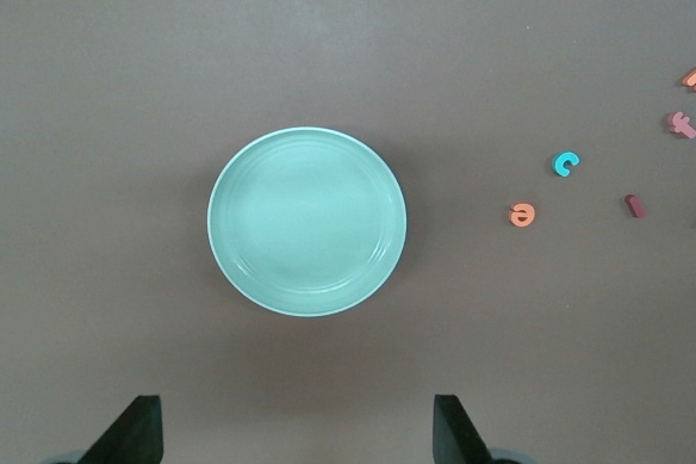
the green plate @ <308, 221> depth along approach from the jaw tips (millimeters): 322
TCP vertical move in camera frame for the green plate @ <308, 221>: up
